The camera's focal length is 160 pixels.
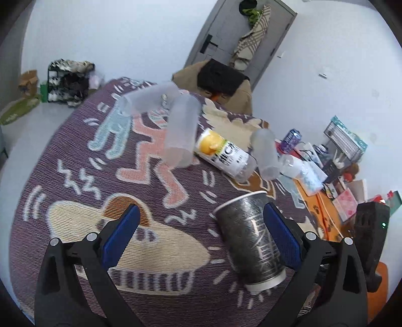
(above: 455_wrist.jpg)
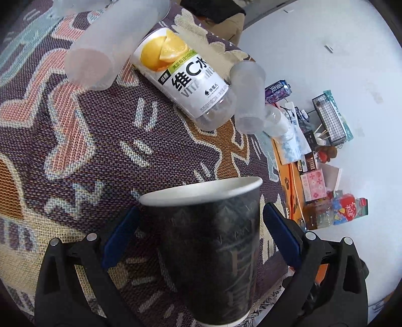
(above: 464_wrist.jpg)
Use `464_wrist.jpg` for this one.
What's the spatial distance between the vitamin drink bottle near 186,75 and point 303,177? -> 68.8 cm
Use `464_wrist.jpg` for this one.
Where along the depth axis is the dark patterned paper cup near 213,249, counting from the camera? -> 7.7 cm
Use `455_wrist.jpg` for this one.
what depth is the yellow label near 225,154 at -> 30.2 cm
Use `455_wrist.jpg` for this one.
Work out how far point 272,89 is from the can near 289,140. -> 115.5 cm
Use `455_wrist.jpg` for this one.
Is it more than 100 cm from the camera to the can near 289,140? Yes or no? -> No
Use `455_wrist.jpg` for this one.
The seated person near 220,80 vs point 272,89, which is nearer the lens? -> The seated person near 220,80
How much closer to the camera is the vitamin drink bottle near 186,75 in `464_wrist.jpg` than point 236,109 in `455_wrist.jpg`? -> 77.3 cm
